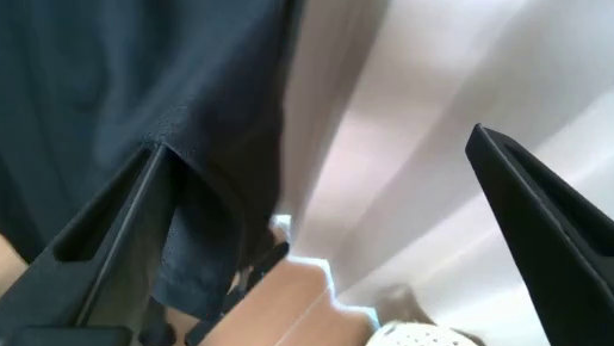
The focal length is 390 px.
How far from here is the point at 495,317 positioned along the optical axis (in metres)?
0.78

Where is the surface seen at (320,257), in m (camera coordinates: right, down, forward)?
(0.041, 0.272, 1.266)

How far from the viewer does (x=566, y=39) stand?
0.40m

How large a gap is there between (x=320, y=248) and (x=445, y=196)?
61.8 centimetres

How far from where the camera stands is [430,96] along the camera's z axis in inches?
22.83

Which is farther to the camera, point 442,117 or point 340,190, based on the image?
point 340,190

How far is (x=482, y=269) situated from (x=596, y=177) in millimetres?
313

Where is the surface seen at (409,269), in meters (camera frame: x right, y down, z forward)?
(0.231, 0.217, 0.887)

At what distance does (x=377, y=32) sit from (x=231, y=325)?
0.94 m

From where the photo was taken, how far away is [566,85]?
0.42 m

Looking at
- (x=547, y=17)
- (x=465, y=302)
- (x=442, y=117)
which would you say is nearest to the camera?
(x=547, y=17)

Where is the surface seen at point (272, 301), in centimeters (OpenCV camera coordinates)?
(-10.9, 39.7, 121.1)

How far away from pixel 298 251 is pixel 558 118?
920 mm

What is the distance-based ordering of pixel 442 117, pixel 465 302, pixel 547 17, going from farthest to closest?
pixel 465 302, pixel 442 117, pixel 547 17

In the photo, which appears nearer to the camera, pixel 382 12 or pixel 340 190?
pixel 382 12

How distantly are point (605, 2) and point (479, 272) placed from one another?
50.5 cm

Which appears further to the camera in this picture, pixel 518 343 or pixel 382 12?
pixel 518 343

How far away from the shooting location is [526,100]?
18.39 inches

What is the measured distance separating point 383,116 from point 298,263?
76.0 cm

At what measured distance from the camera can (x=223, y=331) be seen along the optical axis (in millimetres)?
1129

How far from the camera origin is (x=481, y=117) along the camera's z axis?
53.3 centimetres

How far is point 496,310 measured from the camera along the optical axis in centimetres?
76.2

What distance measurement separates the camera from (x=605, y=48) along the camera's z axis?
0.37m
